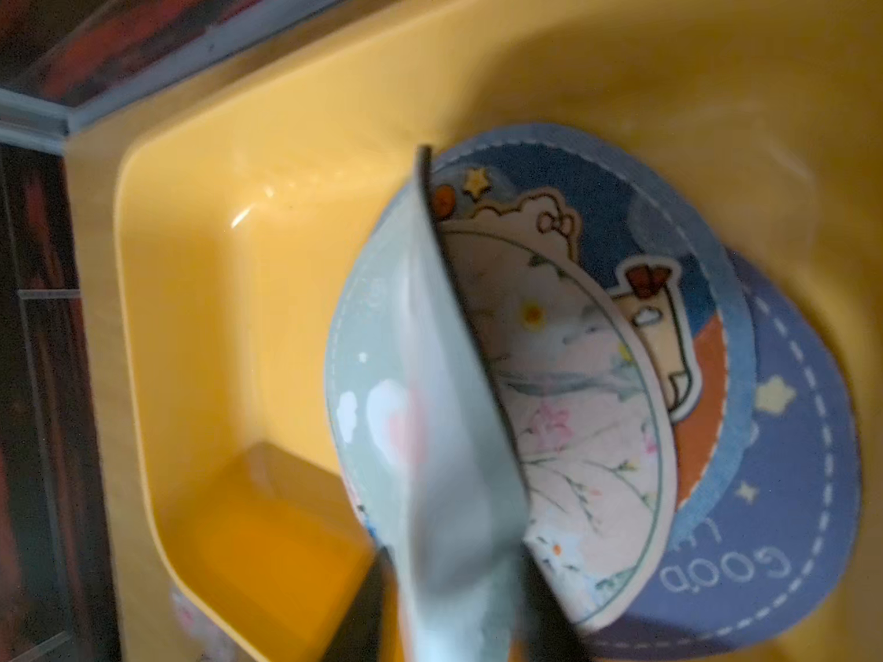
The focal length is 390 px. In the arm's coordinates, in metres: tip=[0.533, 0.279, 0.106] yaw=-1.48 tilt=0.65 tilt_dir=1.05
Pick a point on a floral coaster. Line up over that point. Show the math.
Floral coaster: at (572, 422)
Where the gripper would land: (537, 462)
Offset right in the image ≈ 0.013 m
Offset up in the image ≈ 0.018 m
Image right, in the arm's axes = (cos(yaw), sin(yaw)) = (cos(-1.48), sin(-1.48)) = (0.091, -0.996)
Image up, in the arm's axes = (-sin(yaw), cos(yaw)) = (0.996, 0.091)
Move = offset right × image right + offset up × image up = 0.013 × (0.091, -0.996) + 0.018 × (0.996, 0.091) = (0.019, -0.011) m
New position = tip + move = (0.533, 0.279) + (0.019, -0.011) = (0.552, 0.268) m
Distance to move = √(0.019² + (-0.011)²) = 0.022 m
Lined up to begin with (within 0.02 m)? 0.022 ≥ 0.02, so no
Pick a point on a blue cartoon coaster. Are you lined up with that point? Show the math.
Blue cartoon coaster: at (639, 205)
Where the gripper would land: (537, 462)
Offset right in the image ≈ 0.032 m
Offset up in the image ≈ 0.093 m
Image right, in the arm's axes = (cos(yaw), sin(yaw)) = (cos(-1.48), sin(-1.48)) = (0.091, -0.996)
Image up, in the arm's axes = (-sin(yaw), cos(yaw)) = (0.996, 0.091)
Move = offset right × image right + offset up × image up = 0.032 × (0.091, -0.996) + 0.093 × (0.996, 0.091) = (0.096, -0.023) m
New position = tip + move = (0.533, 0.279) + (0.096, -0.023) = (0.629, 0.256) m
Distance to move = √(0.096² + (-0.023)²) = 0.099 m
Lined up (within 0.02 m)? 0.099 ≥ 0.02, so no
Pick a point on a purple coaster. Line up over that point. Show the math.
Purple coaster: at (781, 481)
Where the gripper would land: (537, 462)
Offset right in the image ≈ 0.076 m
Offset up in the image ≈ 0.007 m (measured parallel to the ground, though from here the point appears below the landing spot)
Image right, in the arm's axes = (cos(yaw), sin(yaw)) = (cos(-1.48), sin(-1.48)) = (0.091, -0.996)
Image up, in the arm's axes = (-sin(yaw), cos(yaw)) = (0.996, 0.091)
Move = offset right × image right + offset up × image up = 0.076 × (0.091, -0.996) + 0.007 × (0.996, 0.091) = (0.014, -0.075) m
New position = tip + move = (0.533, 0.279) + (0.014, -0.075) = (0.547, 0.204) m
Distance to move = √(0.014² + (-0.075)²) = 0.076 m
Lined up to begin with (within 0.02 m)? 0.076 ≥ 0.02, so no
